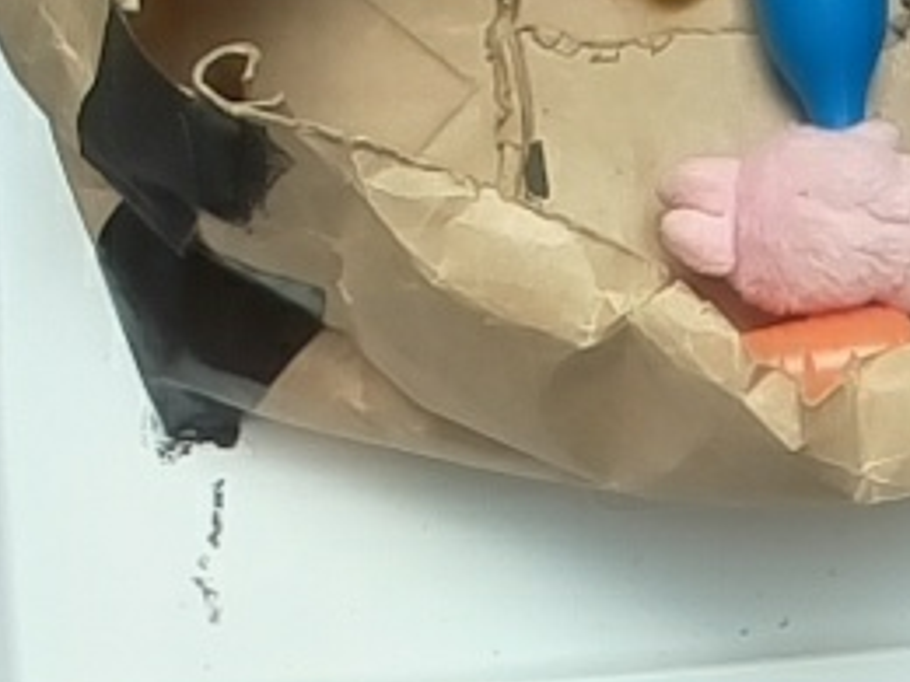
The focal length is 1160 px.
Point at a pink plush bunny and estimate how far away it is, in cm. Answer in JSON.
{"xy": [834, 218], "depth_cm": 24.9}
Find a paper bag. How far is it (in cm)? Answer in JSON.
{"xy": [369, 89], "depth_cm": 29.1}
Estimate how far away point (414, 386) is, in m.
0.213
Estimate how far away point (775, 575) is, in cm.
28.1
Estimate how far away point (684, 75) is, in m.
0.291
